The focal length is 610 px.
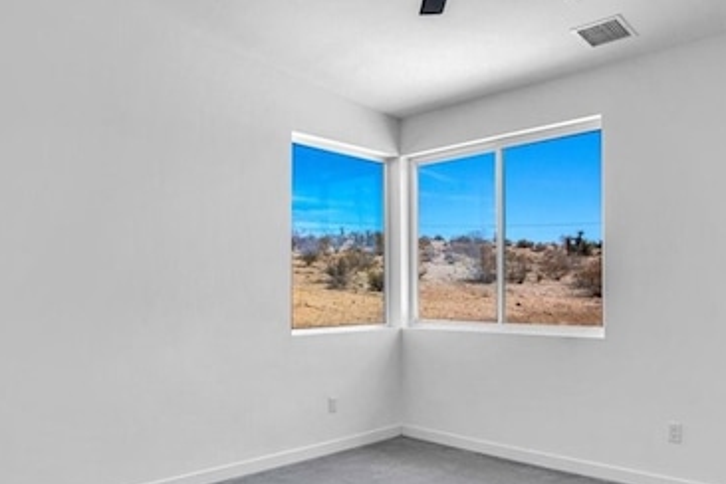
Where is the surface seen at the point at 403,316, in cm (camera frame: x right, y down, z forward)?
(35, 64, 513)

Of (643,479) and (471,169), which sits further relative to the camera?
(471,169)

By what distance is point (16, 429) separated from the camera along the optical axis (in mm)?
2949

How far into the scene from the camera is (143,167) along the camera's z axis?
357 centimetres

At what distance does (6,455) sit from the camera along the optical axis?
2.90 m

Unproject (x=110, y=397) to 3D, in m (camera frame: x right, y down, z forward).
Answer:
(-1.38, 0.86, 3.29)

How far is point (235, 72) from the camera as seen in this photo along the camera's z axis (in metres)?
4.06

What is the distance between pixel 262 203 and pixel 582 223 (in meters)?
2.20

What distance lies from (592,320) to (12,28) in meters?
3.77

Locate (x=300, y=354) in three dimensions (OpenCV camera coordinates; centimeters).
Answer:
(-44, 81, 431)

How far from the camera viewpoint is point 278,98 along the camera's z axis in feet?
14.2

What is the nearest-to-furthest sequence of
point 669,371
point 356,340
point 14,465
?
point 14,465, point 669,371, point 356,340

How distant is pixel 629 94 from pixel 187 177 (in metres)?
2.79

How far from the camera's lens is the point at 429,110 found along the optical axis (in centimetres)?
505

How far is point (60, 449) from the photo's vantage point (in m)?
3.08

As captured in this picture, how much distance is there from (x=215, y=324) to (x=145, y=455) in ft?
2.85

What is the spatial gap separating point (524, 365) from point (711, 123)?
190cm

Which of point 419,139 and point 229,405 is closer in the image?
point 229,405

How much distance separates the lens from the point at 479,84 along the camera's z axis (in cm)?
444

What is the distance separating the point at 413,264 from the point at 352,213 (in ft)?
2.34

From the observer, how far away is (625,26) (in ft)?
11.4

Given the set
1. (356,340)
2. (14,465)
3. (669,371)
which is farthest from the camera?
(356,340)

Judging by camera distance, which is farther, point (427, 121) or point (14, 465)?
point (427, 121)
